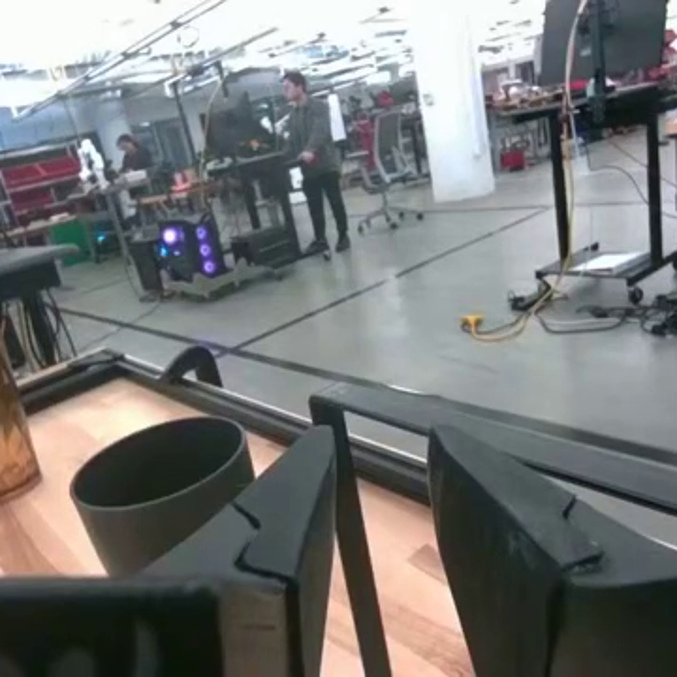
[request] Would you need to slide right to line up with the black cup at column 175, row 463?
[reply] no
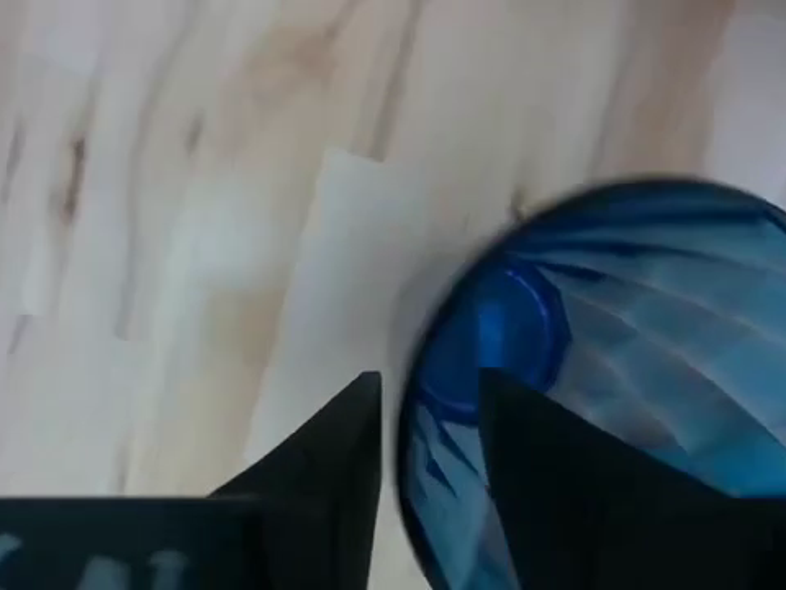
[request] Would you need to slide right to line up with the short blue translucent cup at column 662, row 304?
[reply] yes
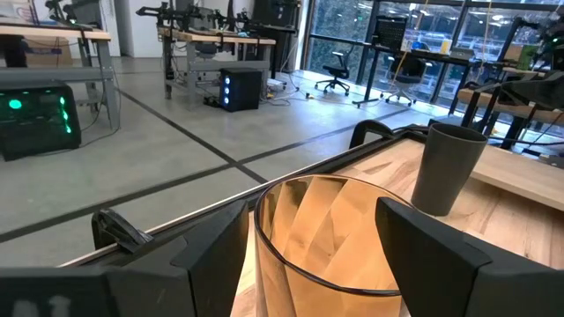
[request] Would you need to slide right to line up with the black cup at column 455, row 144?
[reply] yes
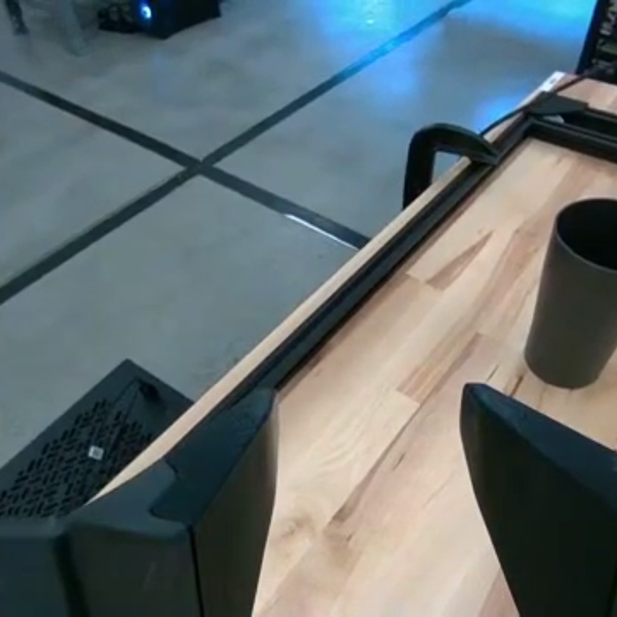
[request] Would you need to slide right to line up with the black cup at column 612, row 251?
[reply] yes
